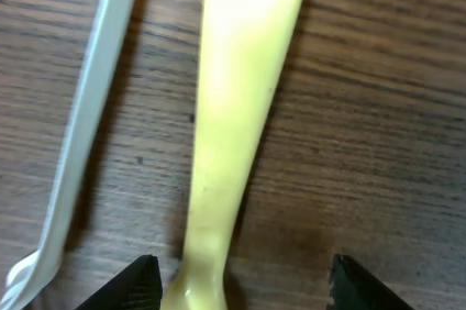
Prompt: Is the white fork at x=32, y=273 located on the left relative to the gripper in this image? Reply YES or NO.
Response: YES

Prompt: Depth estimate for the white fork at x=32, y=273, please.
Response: 10.7 cm

